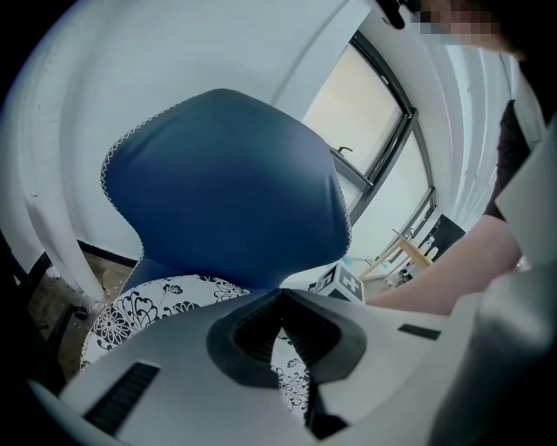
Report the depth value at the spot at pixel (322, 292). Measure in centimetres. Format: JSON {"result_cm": 18.5}
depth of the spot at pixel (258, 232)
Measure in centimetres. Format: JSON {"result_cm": 23.5}
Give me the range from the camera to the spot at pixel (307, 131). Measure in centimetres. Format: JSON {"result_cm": 22.6}
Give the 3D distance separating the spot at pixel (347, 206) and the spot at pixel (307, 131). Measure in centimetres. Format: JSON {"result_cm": 101.2}
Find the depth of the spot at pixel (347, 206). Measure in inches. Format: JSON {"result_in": 42.4}
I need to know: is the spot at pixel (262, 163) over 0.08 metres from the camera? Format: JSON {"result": true}
